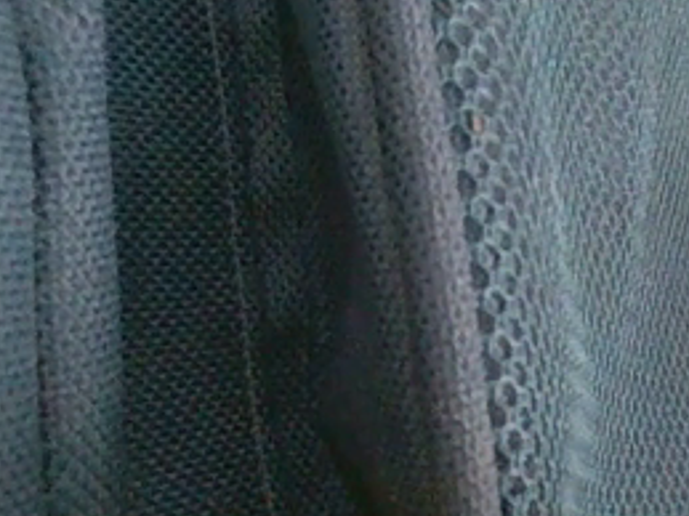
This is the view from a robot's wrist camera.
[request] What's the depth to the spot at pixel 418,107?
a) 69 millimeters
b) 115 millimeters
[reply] a
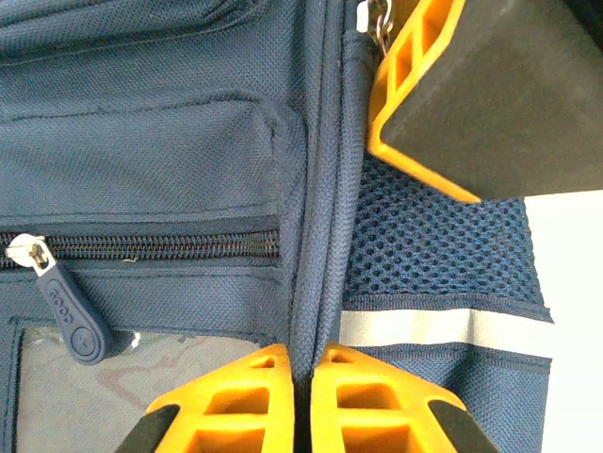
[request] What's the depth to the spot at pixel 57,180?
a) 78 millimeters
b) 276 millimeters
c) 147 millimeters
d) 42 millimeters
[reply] c
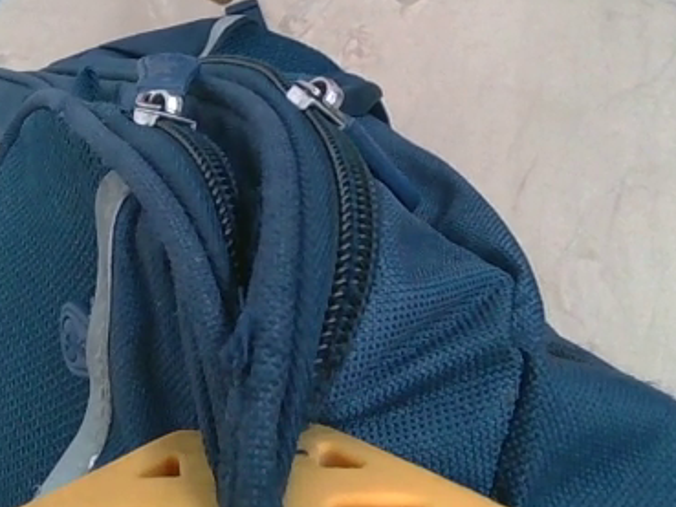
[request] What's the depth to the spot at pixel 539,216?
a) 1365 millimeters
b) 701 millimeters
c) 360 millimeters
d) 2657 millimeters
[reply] c
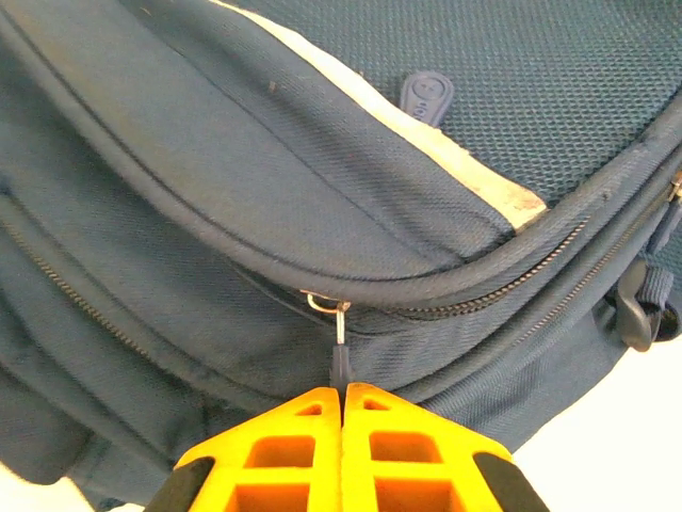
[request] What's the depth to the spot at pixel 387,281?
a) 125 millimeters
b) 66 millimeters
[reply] a
